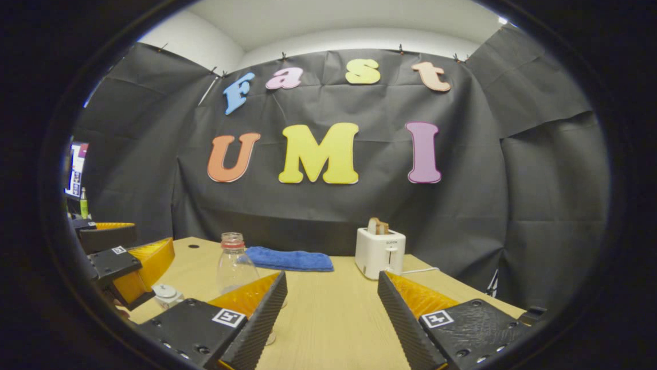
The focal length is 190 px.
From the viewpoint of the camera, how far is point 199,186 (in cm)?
89.7

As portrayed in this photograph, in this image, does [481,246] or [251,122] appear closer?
[481,246]

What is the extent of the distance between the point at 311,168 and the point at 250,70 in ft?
3.740

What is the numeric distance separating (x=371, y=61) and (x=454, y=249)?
4.206 feet

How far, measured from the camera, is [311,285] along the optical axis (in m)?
0.452

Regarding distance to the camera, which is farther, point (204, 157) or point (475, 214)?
point (204, 157)

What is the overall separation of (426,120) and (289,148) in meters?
0.669

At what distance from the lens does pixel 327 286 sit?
1.481 ft

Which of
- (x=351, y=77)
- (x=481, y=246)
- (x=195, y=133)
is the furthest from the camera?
(x=195, y=133)

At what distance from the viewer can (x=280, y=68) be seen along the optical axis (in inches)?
40.09

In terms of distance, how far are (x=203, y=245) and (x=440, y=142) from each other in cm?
123.7

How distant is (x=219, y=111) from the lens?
1035 millimetres

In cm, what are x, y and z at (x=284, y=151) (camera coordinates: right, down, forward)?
(-21.5, -18.6, 85.3)

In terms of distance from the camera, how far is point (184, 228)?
900 millimetres

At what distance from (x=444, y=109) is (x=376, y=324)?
998mm

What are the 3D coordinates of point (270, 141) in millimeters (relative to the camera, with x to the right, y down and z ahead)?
(-296, -255, 883)

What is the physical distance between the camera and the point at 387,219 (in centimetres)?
70.4

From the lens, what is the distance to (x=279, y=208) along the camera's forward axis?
787 mm

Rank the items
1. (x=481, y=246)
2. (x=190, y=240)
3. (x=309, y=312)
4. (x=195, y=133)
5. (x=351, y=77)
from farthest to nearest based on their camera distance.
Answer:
(x=195, y=133), (x=351, y=77), (x=190, y=240), (x=481, y=246), (x=309, y=312)

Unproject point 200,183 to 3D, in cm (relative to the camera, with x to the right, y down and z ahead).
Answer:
(-76.4, -2.2, 90.1)

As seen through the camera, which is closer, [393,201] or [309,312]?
[309,312]

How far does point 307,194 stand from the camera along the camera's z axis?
78.1cm

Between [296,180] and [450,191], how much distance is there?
2.215 ft
